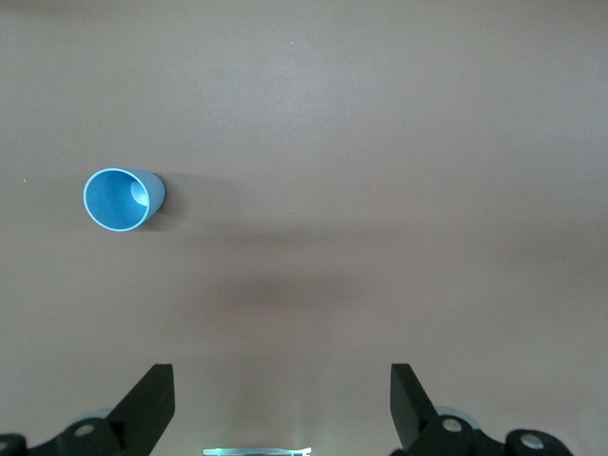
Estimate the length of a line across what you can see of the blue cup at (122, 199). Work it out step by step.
Physical size ≈ 9.9 cm
Edges: (84, 199), (162, 199)
Size in pixels = 162 − 84 = 78 px
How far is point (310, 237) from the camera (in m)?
0.584
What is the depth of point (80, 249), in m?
0.567
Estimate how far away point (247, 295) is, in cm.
60.3
